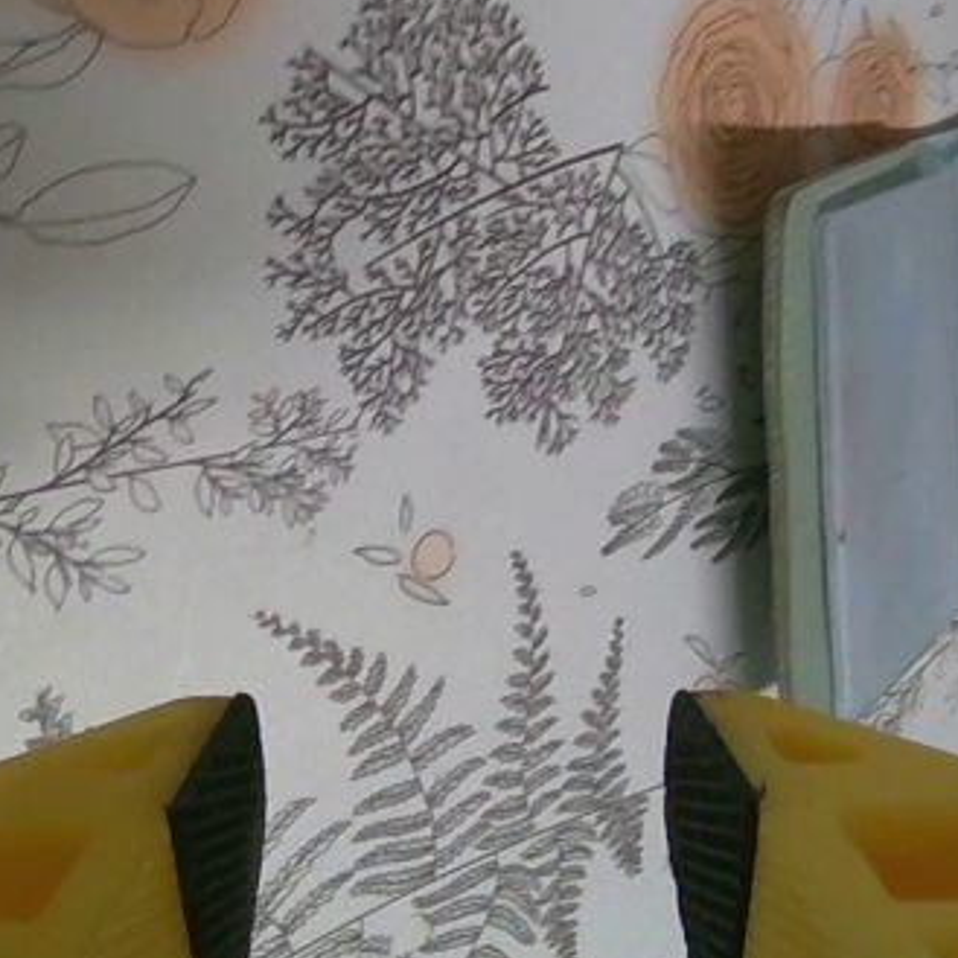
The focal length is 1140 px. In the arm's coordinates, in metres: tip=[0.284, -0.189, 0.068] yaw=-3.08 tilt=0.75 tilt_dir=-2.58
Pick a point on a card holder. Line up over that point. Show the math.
Card holder: at (944, 417)
Spot straight below the gripper: (172, 577)
Error right in the image ≈ 0.156 m
Error up in the image ≈ 0.000 m
Image right, in the arm's axes = (cos(yaw), sin(yaw)) = (cos(-3.08), sin(-3.08)) = (-0.998, -0.062)
Image up, in the arm's axes = (-sin(yaw), cos(yaw)) = (0.062, -0.998)
Move = error right × image right + error up × image up = 0.156 × (-0.998, -0.062) + 0.000 × (0.062, -0.998) = (-0.156, -0.010) m
Target = tip + move = (0.284, -0.189) + (-0.156, -0.010) = (0.128, -0.199) m
Length of the move = √((-0.156)² + (-0.010)²) = 0.156 m
Lined up already (within 0.02 m)? 0.156 ≥ 0.02, so no
